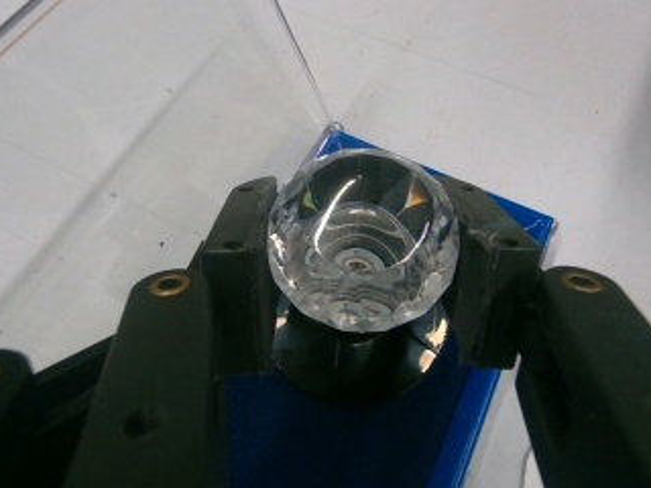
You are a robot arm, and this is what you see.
pixel (x=501, y=421) compared to pixel (x=11, y=72), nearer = pixel (x=501, y=421)
distance from camera to pixel (x=367, y=25) = 0.204m
pixel (x=88, y=33) distance from pixel (x=1, y=364) = 0.196m
pixel (x=595, y=27) z-depth = 0.201m
pixel (x=88, y=33) camera range = 0.205m
viewer distance to pixel (x=1, y=364) = 0.060m
true distance pixel (x=11, y=72) to pixel (x=501, y=421) = 0.242m
